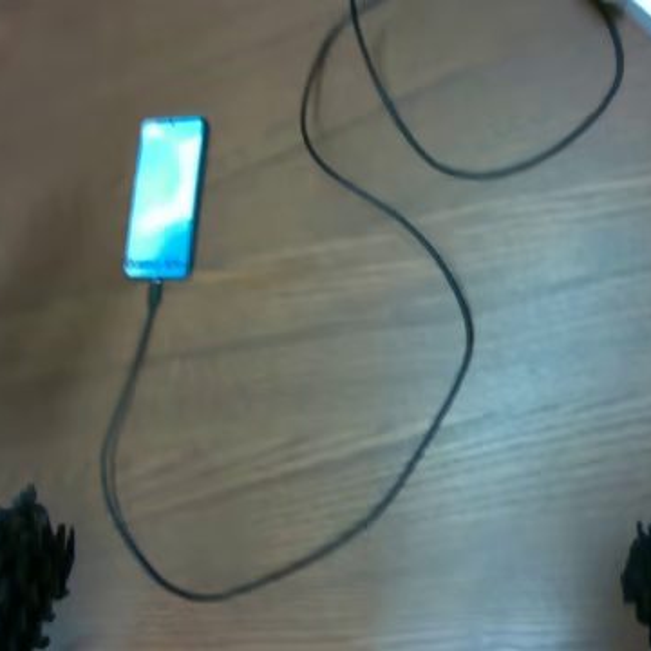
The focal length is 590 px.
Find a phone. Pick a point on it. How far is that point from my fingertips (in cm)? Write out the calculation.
Where the fingertips would meet: at (360, 538), depth ≈ 9.5 cm
Phone: at (172, 138), depth ≈ 56.9 cm
Forward = object depth − fingertip depth = 56.9 − 9.5 = 47.4 cm
Right of the fingertips ≈ -18.4 cm
Down from the fingertips ≈ -21.5 cm
Distance = √(forward² + right² + down²) = √(47.4² + (-18.4)² + (-21.5)²) = 55.2 cm
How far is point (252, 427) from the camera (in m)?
0.513
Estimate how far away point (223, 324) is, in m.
0.534
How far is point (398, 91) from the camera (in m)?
0.505
